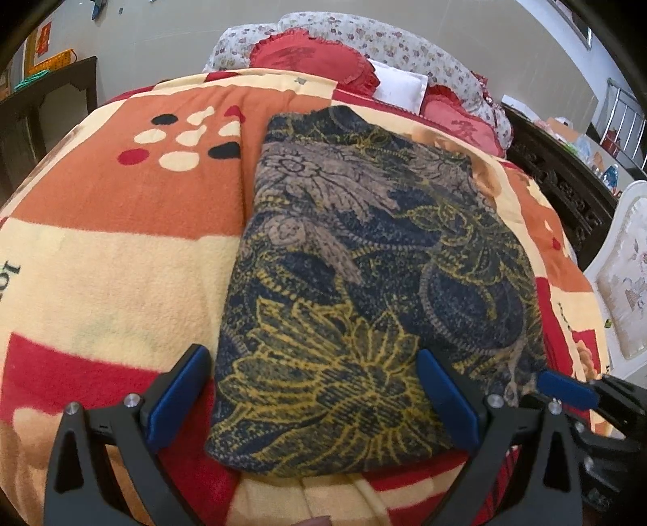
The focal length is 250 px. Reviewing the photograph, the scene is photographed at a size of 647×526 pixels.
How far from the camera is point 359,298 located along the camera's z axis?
106 millimetres

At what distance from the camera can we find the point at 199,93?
0.235m

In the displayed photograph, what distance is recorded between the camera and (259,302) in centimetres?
9.3

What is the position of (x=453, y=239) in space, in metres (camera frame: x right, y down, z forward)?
(0.091, -0.024, 0.141)

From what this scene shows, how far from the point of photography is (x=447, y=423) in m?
0.071

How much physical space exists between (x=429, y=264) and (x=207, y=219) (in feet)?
0.441

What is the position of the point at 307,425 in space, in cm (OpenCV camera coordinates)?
(-0.2, 5.0, 7.1)

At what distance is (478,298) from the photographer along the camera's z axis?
11.5 centimetres

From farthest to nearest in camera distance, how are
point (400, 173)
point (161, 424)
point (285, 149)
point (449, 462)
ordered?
1. point (400, 173)
2. point (285, 149)
3. point (449, 462)
4. point (161, 424)

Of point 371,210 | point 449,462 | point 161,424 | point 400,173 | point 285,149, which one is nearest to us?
point 161,424

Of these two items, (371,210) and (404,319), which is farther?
(371,210)

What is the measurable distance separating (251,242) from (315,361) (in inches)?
2.41

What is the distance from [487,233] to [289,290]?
16.1cm

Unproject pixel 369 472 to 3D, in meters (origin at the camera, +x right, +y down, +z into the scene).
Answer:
(0.024, 0.084, 0.080)

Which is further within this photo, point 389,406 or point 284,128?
point 284,128

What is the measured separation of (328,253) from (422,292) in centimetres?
5.0

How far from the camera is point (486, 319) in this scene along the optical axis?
110mm

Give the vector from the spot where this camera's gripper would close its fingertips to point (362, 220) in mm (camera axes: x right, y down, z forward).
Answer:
(28, -65, 1)

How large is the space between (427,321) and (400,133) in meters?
0.244

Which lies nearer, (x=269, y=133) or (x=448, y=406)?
(x=448, y=406)

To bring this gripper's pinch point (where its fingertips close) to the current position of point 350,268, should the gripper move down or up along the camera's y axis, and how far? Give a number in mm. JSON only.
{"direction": "up", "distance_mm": 38}

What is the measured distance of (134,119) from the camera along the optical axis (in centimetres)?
19.6

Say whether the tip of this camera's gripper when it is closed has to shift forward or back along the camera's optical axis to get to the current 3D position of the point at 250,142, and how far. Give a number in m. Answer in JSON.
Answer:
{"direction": "forward", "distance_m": 0.073}

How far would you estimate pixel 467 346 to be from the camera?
0.102 metres

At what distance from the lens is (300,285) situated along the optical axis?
9.8 cm

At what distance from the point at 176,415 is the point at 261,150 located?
207mm

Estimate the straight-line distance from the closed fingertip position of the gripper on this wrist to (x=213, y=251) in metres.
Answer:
0.075
